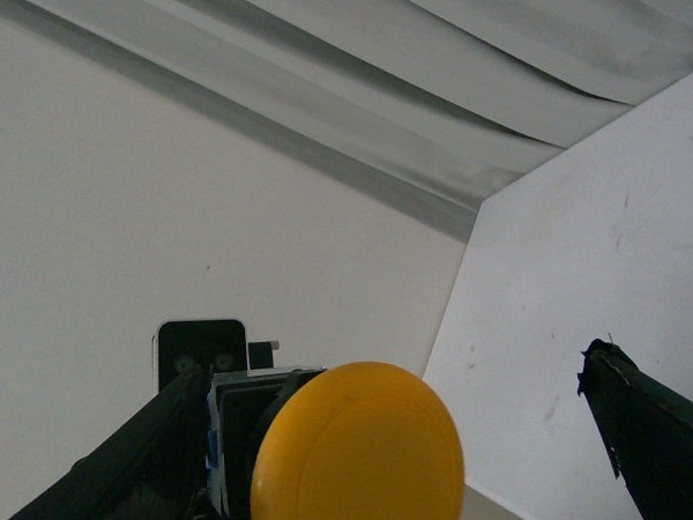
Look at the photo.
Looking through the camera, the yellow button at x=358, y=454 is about 7 centimeters away.
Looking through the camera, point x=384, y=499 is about 7 centimeters away.
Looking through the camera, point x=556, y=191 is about 64 centimeters away.
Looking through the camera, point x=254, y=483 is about 7 centimeters away.
